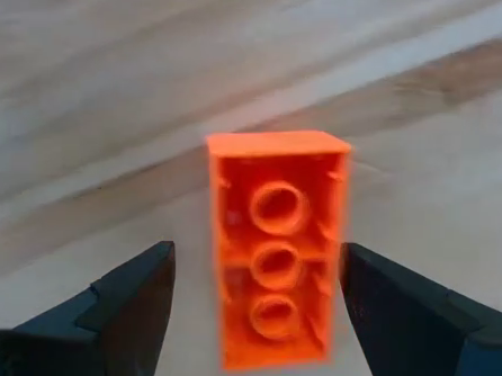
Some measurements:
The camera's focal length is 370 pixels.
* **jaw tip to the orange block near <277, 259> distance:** 1.2 centimetres.
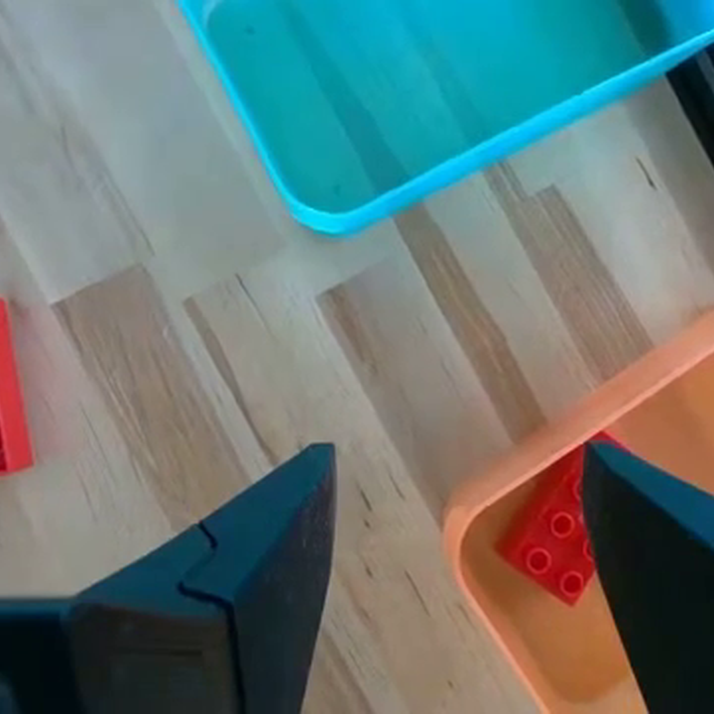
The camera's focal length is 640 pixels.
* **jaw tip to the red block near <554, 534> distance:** 15.0 centimetres.
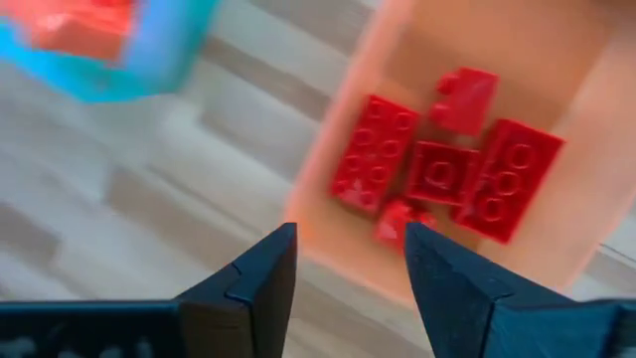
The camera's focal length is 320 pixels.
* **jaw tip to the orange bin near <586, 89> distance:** 16.7 centimetres.
